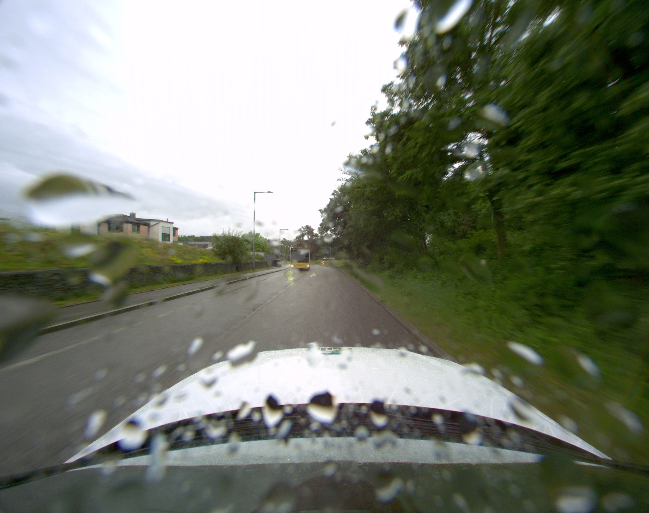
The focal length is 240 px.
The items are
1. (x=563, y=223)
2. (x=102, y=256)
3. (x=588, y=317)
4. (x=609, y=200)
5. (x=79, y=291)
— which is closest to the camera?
(x=609, y=200)

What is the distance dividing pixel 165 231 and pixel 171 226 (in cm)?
175

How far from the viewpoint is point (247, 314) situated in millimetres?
6468

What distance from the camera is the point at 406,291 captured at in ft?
28.9

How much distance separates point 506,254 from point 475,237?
3.16 metres

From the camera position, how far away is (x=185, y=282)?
13.1 m

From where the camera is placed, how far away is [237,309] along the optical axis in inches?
286

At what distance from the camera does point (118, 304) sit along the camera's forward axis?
752cm

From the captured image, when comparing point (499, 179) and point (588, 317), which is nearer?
point (588, 317)

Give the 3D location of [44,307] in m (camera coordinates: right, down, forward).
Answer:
(-7.72, 1.40, 6.59)

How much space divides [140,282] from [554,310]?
45.6 ft

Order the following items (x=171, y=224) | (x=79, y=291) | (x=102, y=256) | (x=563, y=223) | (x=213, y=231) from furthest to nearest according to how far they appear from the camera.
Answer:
1. (x=171, y=224)
2. (x=213, y=231)
3. (x=102, y=256)
4. (x=79, y=291)
5. (x=563, y=223)

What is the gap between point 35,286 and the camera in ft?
22.2

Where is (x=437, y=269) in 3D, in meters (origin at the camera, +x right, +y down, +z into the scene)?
(5.26, 0.67, 11.77)

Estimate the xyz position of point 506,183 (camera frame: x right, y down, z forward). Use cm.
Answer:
(360, -144, 493)

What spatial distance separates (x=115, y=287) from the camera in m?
9.41

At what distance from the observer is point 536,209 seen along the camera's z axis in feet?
11.8

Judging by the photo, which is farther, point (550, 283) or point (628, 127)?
point (550, 283)

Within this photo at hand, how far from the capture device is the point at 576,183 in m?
3.89

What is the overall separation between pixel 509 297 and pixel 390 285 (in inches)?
207

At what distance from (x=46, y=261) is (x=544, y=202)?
13111mm

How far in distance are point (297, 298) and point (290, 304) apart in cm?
123

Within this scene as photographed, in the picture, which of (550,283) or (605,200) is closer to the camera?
(605,200)
